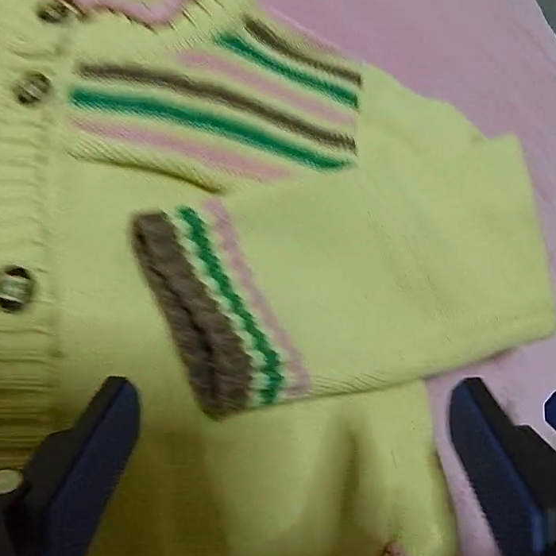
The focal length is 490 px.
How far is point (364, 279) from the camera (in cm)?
18.5
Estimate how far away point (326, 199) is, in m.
0.18
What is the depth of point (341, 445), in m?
0.16
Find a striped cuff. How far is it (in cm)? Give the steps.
Position in the image: (240, 358)
Edge pixels: (178, 209), (261, 405)
Apparent span = √((261 - 178)² + (405 - 209)²) = 213 px
Real span ≈ 6.6 cm
Distance from the camera = focal length · real span / apparent span = 490 · 6.6 / 213 = 15.2 cm
